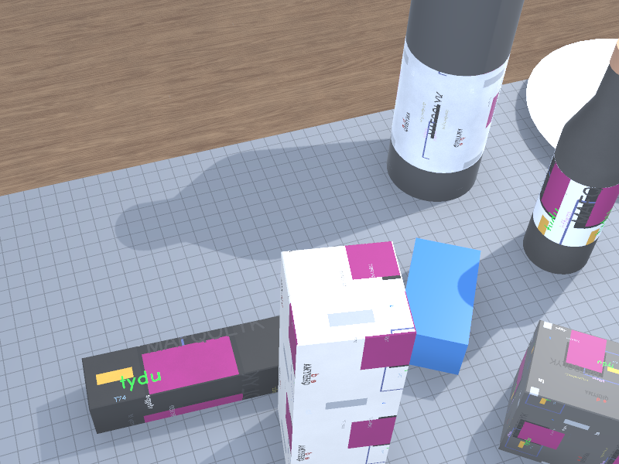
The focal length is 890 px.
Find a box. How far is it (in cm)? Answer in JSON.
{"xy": [342, 353], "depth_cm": 51.4}
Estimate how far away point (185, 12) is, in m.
2.342
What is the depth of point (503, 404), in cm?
70.9
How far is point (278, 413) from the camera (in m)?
0.691
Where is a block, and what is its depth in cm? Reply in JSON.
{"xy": [441, 303], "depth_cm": 71.2}
